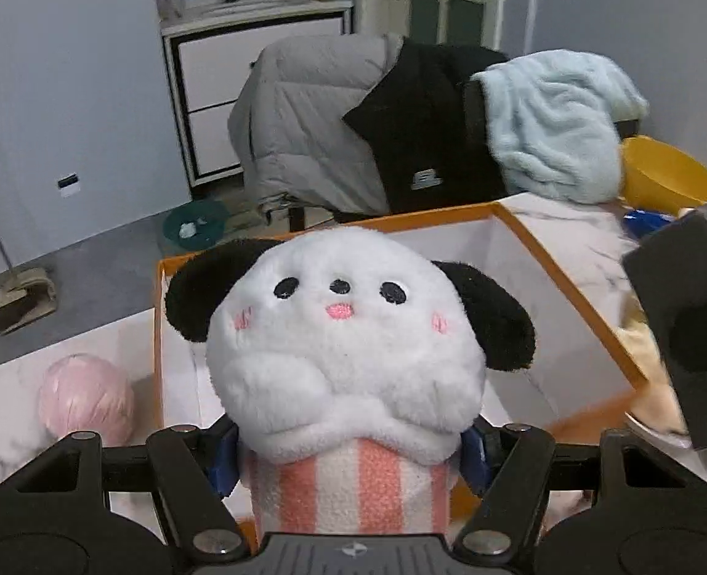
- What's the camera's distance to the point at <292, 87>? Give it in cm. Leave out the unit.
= 80
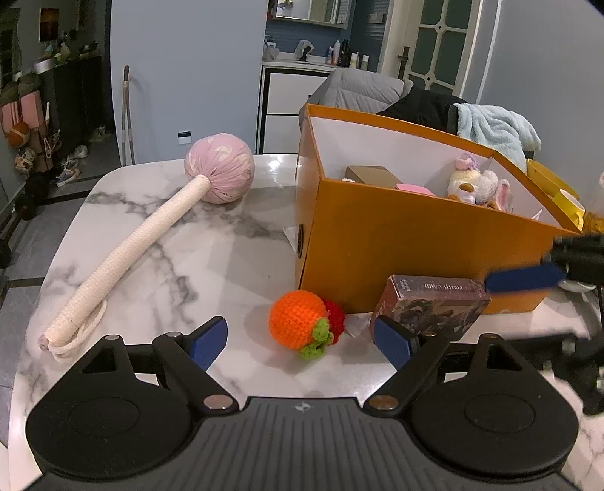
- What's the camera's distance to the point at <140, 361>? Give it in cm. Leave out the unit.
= 8
